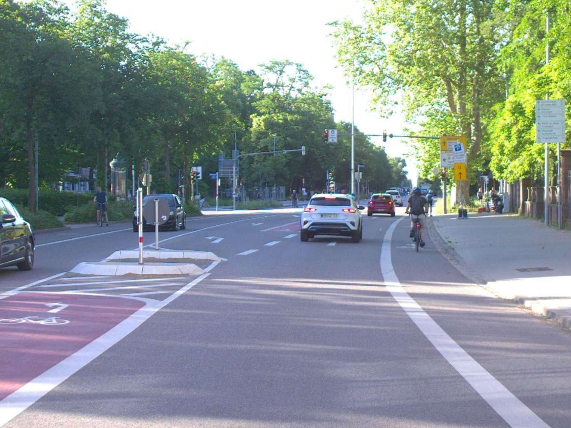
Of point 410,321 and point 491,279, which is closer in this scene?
point 410,321

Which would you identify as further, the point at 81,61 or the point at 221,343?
the point at 81,61

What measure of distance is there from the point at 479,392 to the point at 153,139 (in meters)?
61.9

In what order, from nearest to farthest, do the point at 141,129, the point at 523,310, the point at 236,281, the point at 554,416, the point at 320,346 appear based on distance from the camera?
the point at 554,416 < the point at 320,346 < the point at 523,310 < the point at 236,281 < the point at 141,129

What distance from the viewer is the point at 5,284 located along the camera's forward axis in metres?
20.5

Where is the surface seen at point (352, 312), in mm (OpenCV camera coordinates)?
(823, 1205, 16185)

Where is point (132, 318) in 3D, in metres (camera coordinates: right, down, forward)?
(-1.76, 1.19, 15.06)

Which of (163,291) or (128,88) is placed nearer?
(163,291)

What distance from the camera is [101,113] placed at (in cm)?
6608

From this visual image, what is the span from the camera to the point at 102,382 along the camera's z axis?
10.1 metres

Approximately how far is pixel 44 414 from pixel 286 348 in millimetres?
4128

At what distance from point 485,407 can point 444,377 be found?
1506mm

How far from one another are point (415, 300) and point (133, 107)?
4885cm

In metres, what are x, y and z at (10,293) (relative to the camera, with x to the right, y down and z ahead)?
(-3.83, 1.10, 18.31)

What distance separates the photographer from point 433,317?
51.6 ft

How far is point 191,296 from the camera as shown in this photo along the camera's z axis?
18403 mm

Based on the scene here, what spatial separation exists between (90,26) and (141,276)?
36630mm

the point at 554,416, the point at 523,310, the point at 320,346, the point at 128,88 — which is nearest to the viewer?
the point at 554,416

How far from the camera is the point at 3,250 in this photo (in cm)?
2205

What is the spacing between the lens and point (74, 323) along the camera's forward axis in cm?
1445

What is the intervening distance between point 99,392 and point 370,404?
2024mm

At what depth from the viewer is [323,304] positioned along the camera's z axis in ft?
57.2

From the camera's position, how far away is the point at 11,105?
46751 millimetres
